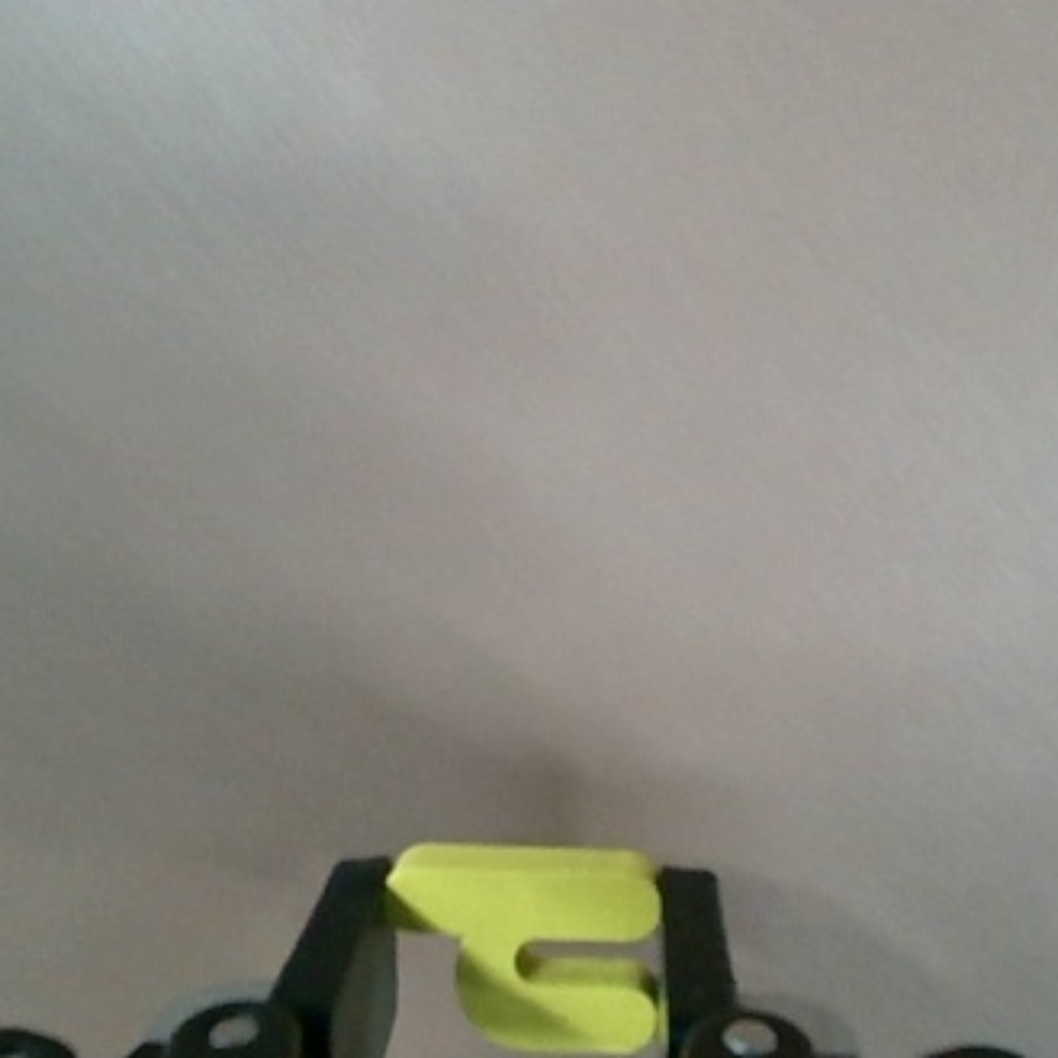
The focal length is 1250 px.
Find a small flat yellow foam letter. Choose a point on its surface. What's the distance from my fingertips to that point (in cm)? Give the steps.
Where the fingertips would meet: pixel (523, 977), depth ≈ 16.4 cm
Small flat yellow foam letter: pixel (529, 940), depth ≈ 14.9 cm
Ahead = object depth − fingertip depth = 14.9 − 16.4 = -1.5 cm
Right of the fingertips ≈ 0.2 cm
Down from the fingertips ≈ -1.0 cm
Total distance = √(ahead² + right² + down²) = √((-1.5)² + 0.2² + (-1.0)²) = 1.8 cm
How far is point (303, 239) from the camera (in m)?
0.176
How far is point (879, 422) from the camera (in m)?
0.174
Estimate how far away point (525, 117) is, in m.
0.173
